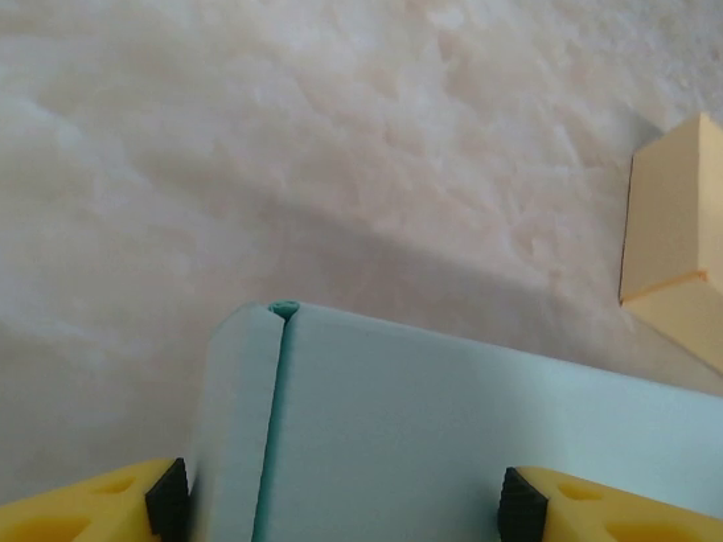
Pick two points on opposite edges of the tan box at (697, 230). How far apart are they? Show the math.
Real size ≈ 12.1 cm
Opposite edges: (697, 118), (697, 354)
Size in the image = 354 − 118 = 236 px
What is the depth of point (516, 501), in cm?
8.6
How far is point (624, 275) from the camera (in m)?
0.260
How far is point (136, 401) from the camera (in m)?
0.150
